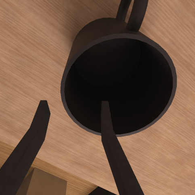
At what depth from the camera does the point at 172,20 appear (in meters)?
0.211

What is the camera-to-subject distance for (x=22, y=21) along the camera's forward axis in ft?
0.665

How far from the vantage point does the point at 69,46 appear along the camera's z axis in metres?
0.219

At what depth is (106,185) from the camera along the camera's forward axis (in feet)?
1.180

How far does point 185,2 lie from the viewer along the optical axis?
20.3 cm

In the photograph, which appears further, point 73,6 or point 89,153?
point 89,153

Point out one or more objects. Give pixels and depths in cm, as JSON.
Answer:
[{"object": "mug", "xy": [118, 74], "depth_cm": 23.7}]

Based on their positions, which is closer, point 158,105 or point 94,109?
point 158,105

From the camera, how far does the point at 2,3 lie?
192 mm

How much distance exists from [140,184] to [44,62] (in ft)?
0.994

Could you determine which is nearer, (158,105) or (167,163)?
(158,105)

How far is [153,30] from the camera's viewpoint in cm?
21.5

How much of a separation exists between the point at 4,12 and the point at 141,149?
11.24 inches

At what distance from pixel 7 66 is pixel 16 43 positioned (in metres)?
0.032

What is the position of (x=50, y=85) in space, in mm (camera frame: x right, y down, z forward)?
(-65, -17, 244)

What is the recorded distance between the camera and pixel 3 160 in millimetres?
1167

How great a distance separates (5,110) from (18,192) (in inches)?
47.92

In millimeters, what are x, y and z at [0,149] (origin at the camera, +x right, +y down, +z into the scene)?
(-625, 332, 1116)
